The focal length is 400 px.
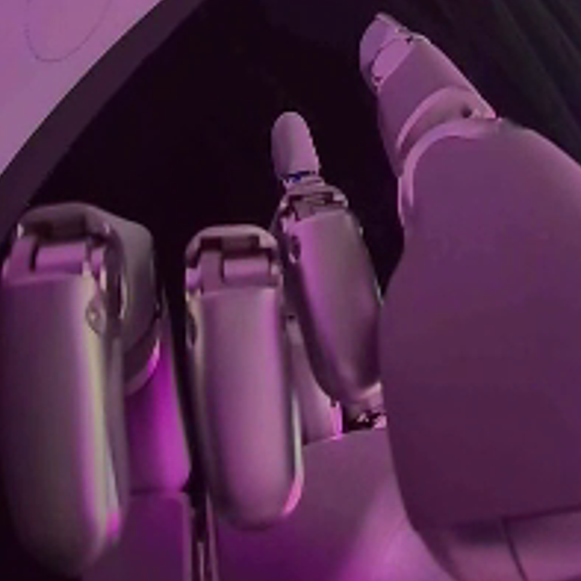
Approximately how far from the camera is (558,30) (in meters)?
1.064

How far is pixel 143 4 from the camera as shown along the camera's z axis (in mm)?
233

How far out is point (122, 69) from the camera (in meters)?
0.276

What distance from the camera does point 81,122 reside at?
263 mm

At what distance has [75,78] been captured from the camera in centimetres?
21.4

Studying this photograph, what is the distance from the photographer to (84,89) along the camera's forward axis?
0.243 metres

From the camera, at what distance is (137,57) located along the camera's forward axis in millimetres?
285

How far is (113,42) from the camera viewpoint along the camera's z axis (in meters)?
0.229
